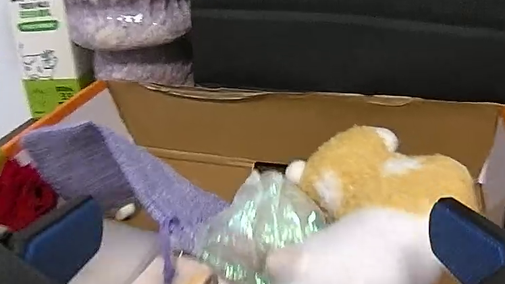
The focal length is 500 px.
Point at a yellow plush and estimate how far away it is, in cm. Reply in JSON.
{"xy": [358, 168], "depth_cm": 25.5}
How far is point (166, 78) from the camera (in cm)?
45.9
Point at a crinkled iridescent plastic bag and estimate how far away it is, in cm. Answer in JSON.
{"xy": [268, 214], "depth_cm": 23.6}
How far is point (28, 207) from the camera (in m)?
0.27
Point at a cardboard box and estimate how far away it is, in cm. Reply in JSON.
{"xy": [212, 135], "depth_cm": 41.4}
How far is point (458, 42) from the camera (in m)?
0.34
